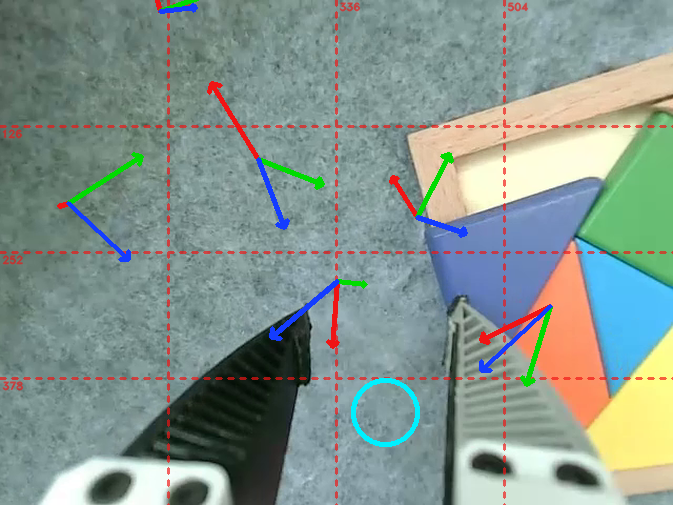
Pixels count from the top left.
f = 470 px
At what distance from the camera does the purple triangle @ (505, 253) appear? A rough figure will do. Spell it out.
Thirteen centimetres
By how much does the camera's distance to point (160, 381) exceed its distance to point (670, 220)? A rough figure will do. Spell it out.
Five centimetres
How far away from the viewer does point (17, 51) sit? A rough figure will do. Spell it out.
Fifteen centimetres
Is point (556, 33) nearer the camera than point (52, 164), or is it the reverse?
Point (556, 33)
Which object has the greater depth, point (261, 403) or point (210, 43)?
Point (210, 43)
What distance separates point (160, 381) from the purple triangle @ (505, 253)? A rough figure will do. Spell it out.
Thirteen centimetres
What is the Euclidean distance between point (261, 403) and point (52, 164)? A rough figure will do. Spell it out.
Twelve centimetres
